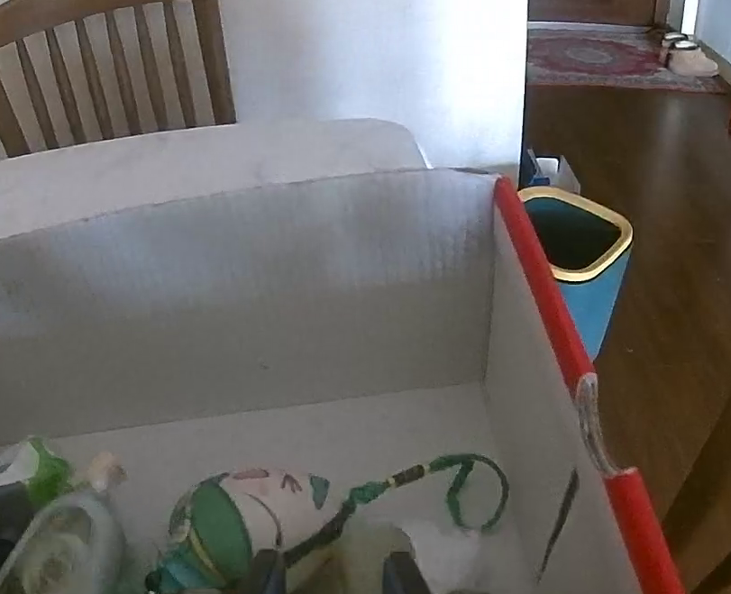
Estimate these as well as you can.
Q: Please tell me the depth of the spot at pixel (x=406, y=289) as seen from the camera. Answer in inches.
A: Approximately 10.1 inches.
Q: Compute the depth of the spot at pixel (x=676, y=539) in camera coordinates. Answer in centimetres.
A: Roughly 49.8 centimetres.
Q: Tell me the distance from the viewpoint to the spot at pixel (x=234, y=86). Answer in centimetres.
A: It's 118.7 centimetres away.
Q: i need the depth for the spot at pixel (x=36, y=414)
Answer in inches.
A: 10.8 inches from the camera.
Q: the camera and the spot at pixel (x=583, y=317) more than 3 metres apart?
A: no
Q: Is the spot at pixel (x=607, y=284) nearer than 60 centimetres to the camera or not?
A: no
